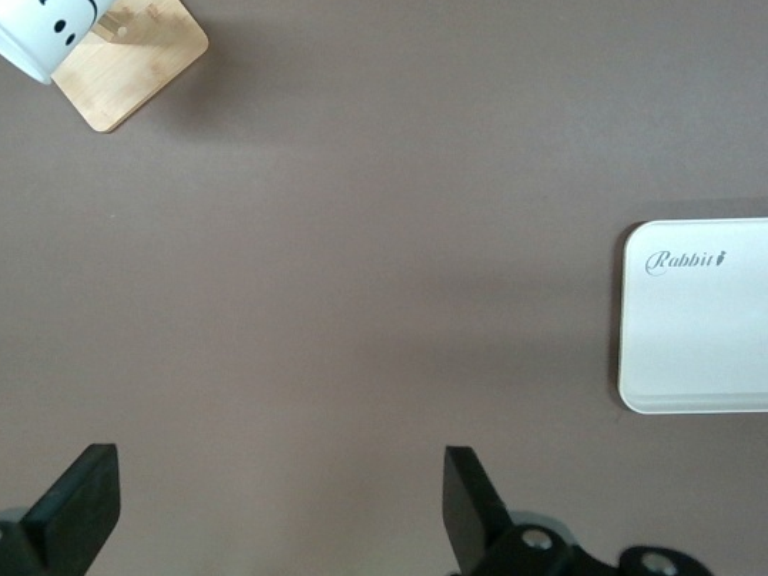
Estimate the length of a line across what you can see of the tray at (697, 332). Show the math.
True size ≈ 22.1 cm
Edge pixels: (692, 220), (692, 412)
Size in the image = 412 − 220 = 192 px
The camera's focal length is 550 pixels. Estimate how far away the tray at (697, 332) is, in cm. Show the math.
Depth = focal length × true size / size in the image = 550 × 22.1 / 192 = 63.3 cm
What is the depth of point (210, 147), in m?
0.613
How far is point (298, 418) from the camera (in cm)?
64.8
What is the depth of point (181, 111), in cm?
60.9
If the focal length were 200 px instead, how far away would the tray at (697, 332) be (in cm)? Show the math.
Depth = focal length × true size / size in the image = 200 × 22.1 / 192 = 23.0 cm
